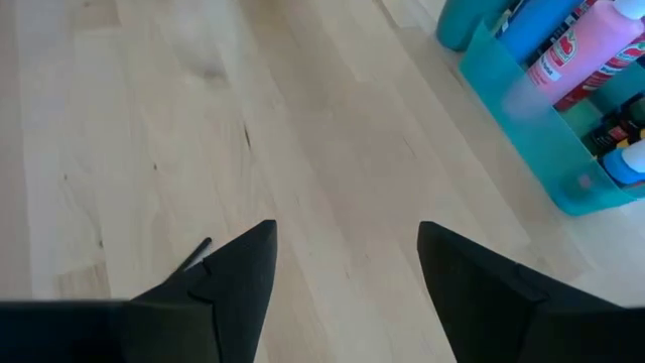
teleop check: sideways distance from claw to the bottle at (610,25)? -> Estimate: 25.2 centimetres to the right.
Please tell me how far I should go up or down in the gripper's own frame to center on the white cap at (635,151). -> You'd move 2.3 centimetres down.
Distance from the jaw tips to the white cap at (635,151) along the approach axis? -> It's 18.5 centimetres.
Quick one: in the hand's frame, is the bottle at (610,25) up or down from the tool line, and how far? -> It's 8.3 centimetres up.
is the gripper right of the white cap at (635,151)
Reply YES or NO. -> NO
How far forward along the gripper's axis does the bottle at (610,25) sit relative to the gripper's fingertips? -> Roughly 23.1 centimetres.
